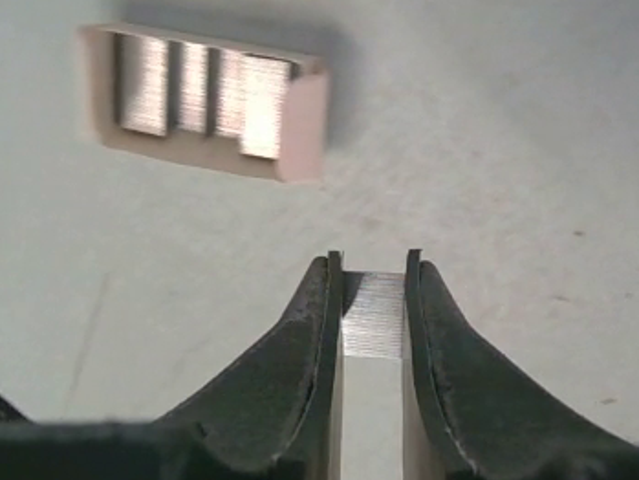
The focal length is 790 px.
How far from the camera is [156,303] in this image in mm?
248

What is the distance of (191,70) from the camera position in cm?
20.5

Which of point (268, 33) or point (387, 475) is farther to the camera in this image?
point (387, 475)

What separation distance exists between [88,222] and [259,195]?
2.21 inches

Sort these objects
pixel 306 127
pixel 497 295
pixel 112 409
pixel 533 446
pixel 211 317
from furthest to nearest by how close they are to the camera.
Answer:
pixel 112 409
pixel 211 317
pixel 497 295
pixel 306 127
pixel 533 446

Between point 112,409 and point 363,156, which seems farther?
point 112,409

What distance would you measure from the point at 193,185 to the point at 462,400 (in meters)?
0.155

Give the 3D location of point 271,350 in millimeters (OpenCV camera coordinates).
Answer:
(-6, 13, 99)

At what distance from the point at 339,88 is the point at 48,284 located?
11.9 centimetres

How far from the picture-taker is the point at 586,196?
19.5cm

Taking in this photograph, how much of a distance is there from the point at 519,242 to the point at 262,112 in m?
0.075

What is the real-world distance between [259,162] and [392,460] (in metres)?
0.106

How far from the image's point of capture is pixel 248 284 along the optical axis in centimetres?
23.6

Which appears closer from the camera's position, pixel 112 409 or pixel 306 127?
pixel 306 127

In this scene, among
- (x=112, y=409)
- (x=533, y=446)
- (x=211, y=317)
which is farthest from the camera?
(x=112, y=409)

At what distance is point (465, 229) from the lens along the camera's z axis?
20.8cm

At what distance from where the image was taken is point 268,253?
229 mm

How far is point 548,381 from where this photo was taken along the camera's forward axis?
0.729ft

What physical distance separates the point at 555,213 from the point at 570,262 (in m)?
0.015

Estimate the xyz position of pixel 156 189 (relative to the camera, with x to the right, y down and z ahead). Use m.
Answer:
(-0.046, -0.015, 0.229)

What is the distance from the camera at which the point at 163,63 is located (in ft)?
0.667

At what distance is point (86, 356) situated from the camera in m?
0.266

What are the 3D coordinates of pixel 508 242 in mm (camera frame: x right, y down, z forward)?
(50, 1, 206)
